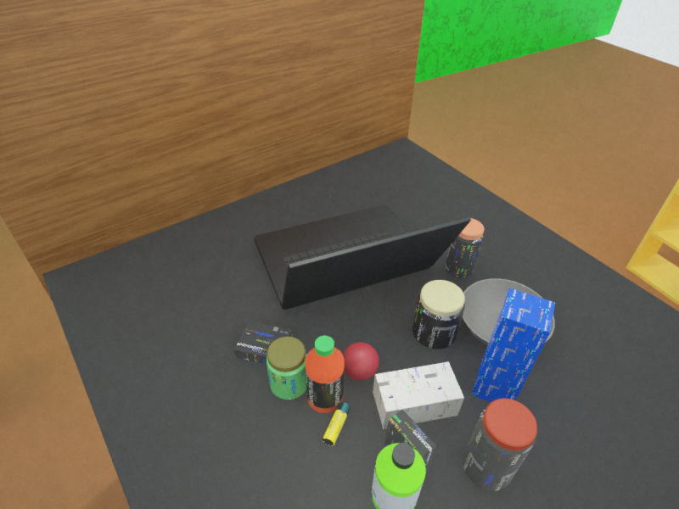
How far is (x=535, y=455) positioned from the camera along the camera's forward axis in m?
0.781

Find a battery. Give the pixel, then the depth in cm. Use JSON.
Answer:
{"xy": [336, 423], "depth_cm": 79.3}

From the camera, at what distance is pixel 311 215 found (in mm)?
1219

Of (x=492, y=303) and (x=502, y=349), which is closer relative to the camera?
(x=502, y=349)

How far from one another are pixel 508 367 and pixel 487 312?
0.231 meters

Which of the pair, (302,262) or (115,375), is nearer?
(302,262)

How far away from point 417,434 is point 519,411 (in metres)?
0.149

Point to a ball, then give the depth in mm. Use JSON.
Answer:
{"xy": [361, 361], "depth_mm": 834}

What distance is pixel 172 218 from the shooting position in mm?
1176

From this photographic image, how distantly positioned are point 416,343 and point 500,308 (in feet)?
0.661

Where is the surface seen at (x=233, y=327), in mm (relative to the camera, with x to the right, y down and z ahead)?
(-210, 144, 961)

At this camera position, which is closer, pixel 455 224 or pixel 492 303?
pixel 455 224

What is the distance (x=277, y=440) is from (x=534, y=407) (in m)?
0.445

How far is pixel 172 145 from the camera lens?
1.066 metres

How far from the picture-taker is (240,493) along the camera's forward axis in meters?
0.732

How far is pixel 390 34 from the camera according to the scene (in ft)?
4.086

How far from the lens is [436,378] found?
81.3cm

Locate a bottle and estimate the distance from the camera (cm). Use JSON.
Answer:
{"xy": [324, 376], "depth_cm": 75.4}

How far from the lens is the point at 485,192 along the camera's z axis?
1.304 meters

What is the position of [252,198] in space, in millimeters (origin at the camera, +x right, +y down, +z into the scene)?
(-229, -148, 1270)
